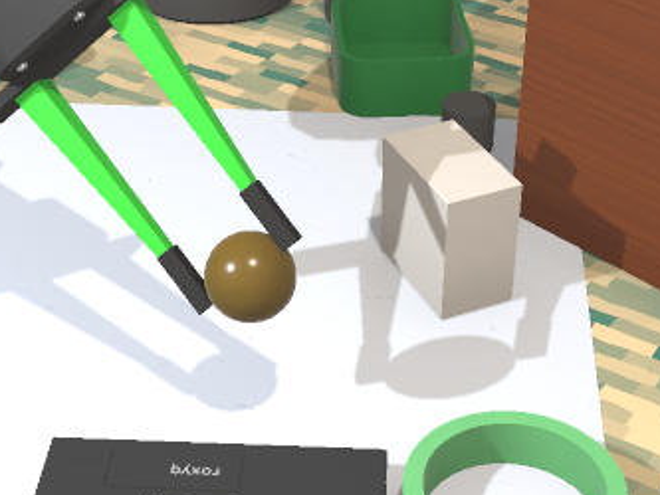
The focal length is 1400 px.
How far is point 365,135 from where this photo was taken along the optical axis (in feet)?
2.81

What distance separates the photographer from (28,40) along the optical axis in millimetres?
574

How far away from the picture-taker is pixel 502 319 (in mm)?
706

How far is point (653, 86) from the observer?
676 mm

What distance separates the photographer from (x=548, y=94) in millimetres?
730

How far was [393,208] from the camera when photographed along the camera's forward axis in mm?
727

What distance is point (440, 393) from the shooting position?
0.66m

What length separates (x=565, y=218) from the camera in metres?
0.76
